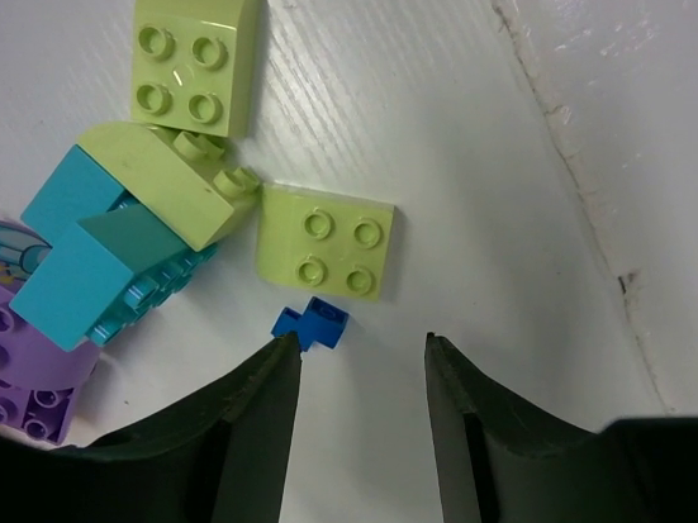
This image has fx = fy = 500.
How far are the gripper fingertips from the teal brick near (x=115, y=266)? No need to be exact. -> 0.07 metres
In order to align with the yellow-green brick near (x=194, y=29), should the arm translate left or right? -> left
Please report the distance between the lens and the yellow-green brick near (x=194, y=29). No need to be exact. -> 0.15 metres
